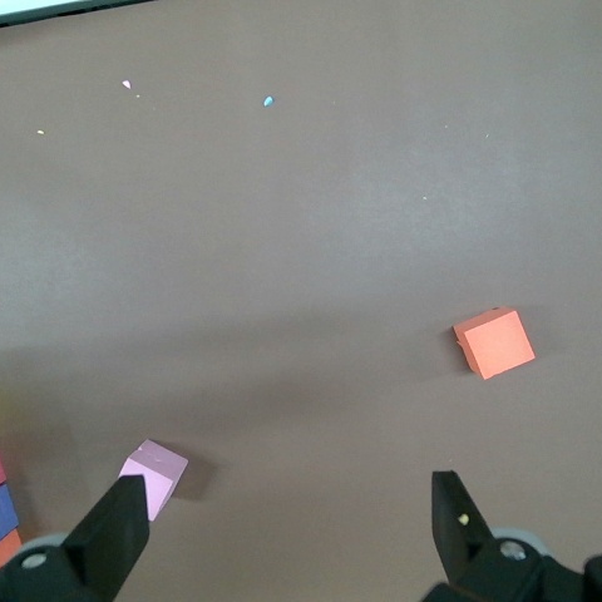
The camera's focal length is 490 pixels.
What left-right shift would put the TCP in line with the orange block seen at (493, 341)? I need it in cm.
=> 20.3 cm to the right
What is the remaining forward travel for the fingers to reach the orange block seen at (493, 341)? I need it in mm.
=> 369 mm
